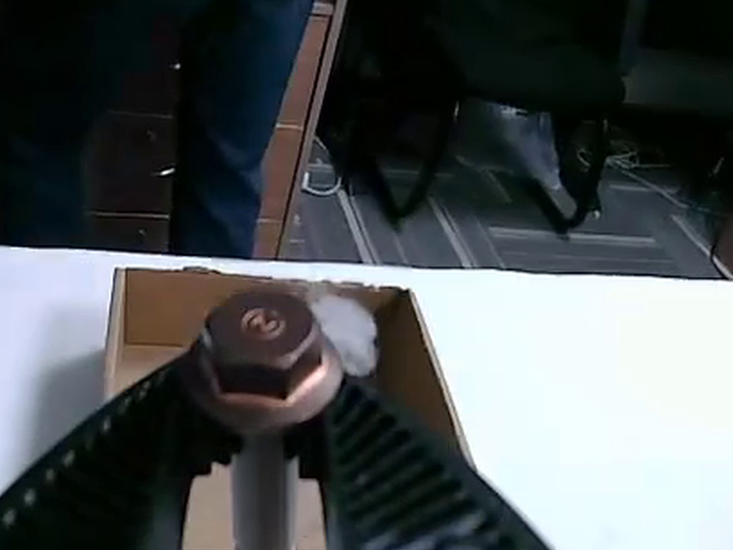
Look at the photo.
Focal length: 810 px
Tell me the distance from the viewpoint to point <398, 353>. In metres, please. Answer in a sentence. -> Relative to the camera, point <398, 353> sits at a depth of 0.440 metres.
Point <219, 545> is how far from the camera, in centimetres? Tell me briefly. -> Point <219, 545> is at a depth of 35.6 centimetres.
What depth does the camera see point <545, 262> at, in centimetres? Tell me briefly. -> The camera is separated from point <545, 262> by 196.5 centimetres.
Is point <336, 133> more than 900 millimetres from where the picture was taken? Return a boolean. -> True
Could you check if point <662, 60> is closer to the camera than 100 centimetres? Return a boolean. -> False
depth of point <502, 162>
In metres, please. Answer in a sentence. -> The estimated depth of point <502, 162> from the camera is 2.335 metres.
